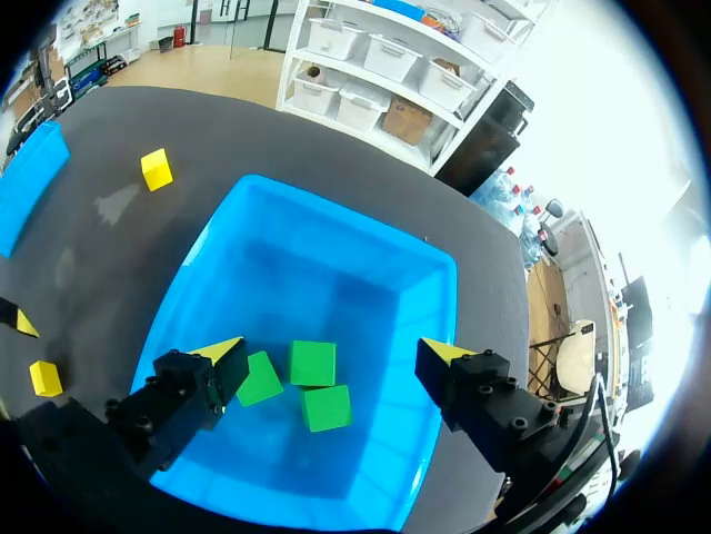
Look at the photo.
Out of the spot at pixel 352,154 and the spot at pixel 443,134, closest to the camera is the spot at pixel 352,154.
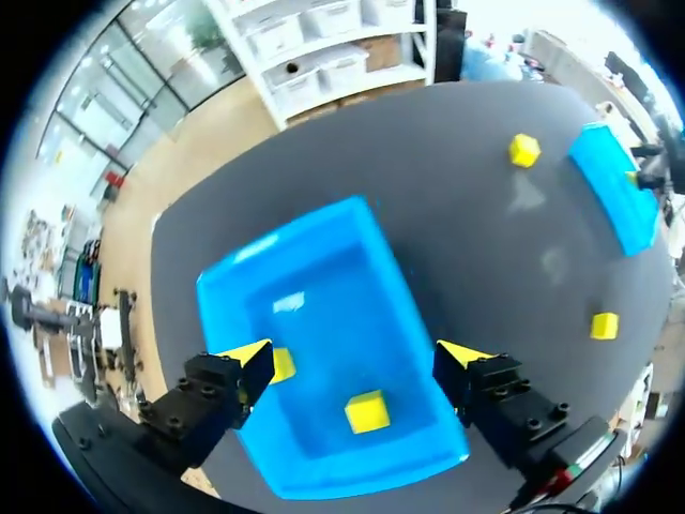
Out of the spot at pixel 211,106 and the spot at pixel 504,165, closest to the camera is the spot at pixel 504,165.
